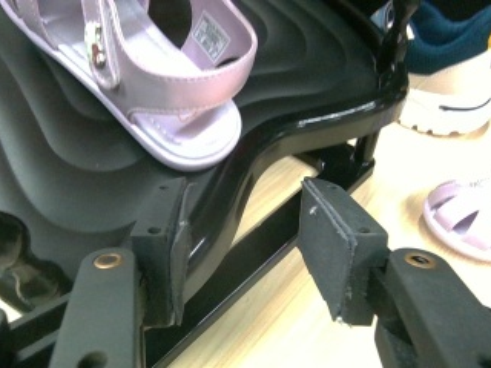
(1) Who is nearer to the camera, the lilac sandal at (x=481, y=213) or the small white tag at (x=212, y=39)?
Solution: The small white tag
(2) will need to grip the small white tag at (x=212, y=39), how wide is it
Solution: Roughly 0.5 inches
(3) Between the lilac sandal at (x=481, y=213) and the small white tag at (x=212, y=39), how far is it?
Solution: Roughly 8.1 inches
